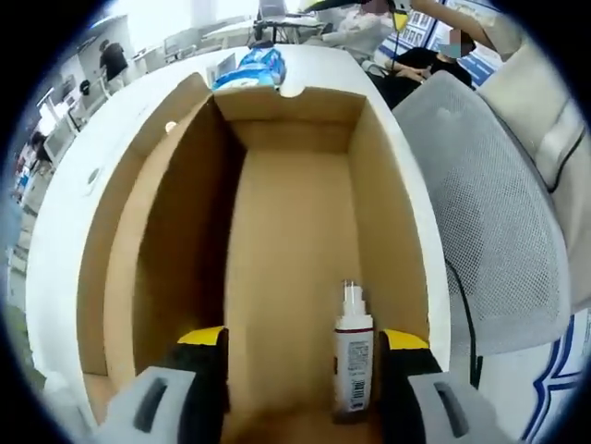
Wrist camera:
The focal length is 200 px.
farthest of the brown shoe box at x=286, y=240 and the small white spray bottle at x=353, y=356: The brown shoe box
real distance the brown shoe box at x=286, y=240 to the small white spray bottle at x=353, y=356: 11.4 cm
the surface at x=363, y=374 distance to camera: 11.7 cm
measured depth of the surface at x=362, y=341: 12.6 cm
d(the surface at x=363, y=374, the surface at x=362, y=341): 2.7 cm
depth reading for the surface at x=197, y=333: 9.0 cm
